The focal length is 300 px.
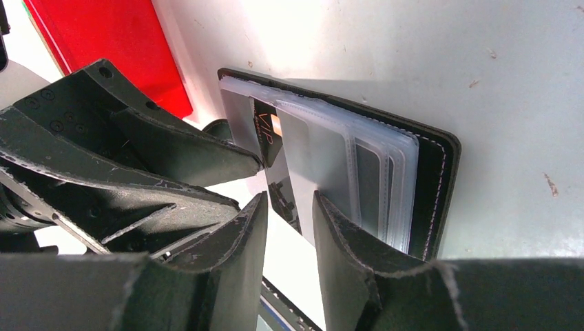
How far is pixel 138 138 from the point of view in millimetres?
191

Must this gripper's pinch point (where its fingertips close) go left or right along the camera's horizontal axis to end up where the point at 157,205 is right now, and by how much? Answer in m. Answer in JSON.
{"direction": "left", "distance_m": 0.072}

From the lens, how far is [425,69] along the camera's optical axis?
9.0cm

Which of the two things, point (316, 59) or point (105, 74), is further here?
point (105, 74)

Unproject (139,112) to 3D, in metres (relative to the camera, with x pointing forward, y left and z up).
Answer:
(0.182, 0.096, 0.033)

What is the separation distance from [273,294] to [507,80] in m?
0.35

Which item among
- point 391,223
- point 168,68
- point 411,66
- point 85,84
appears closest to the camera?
point 411,66

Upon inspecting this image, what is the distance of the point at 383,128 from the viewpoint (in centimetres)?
10.4

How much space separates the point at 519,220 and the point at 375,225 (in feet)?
0.16

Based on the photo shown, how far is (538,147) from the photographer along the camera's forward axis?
77 mm

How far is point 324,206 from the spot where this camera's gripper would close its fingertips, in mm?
32

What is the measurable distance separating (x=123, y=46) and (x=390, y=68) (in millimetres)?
229

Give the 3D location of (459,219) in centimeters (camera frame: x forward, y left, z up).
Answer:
(10.6, -5.9, -1.9)

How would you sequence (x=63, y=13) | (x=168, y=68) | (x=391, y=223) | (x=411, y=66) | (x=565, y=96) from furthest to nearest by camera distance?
(x=168, y=68), (x=63, y=13), (x=391, y=223), (x=411, y=66), (x=565, y=96)

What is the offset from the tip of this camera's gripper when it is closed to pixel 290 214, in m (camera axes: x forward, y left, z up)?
(0.044, 0.001, -0.015)

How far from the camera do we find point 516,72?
73 millimetres

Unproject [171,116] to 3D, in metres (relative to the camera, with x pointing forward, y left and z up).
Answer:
(0.191, 0.080, 0.032)

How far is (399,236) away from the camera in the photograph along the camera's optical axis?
0.12 metres

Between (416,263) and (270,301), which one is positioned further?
(270,301)

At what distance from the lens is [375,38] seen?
3.89 inches

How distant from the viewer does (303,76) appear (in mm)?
136

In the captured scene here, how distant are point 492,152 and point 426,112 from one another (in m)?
0.02

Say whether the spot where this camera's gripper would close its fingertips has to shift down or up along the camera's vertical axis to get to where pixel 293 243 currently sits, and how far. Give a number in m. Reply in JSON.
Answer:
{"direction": "down", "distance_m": 0.046}

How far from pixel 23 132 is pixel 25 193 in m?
0.04

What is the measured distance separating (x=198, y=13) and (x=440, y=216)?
180mm

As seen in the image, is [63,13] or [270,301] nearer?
[63,13]

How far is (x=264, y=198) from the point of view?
0.13 metres
